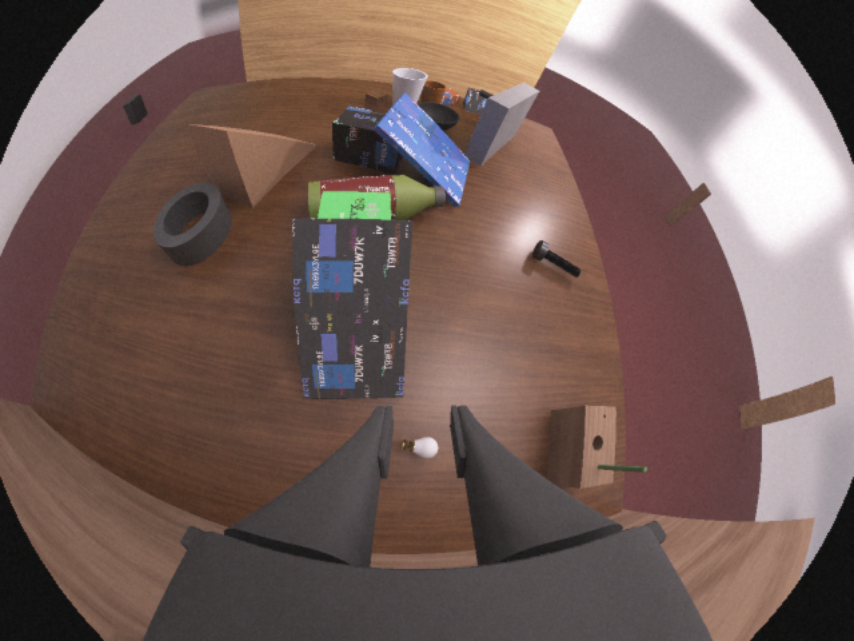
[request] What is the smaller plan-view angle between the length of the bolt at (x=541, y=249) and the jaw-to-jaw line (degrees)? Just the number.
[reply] 23
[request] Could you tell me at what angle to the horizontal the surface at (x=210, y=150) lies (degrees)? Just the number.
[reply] 90
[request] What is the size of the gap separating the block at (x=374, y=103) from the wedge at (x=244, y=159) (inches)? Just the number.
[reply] 6.6
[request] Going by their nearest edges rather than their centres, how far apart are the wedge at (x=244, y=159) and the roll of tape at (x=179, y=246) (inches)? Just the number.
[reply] 0.6
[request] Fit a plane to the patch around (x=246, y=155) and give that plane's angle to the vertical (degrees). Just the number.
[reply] 0
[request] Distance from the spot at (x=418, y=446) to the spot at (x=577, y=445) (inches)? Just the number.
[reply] 6.9
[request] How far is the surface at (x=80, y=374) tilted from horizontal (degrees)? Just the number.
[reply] 0
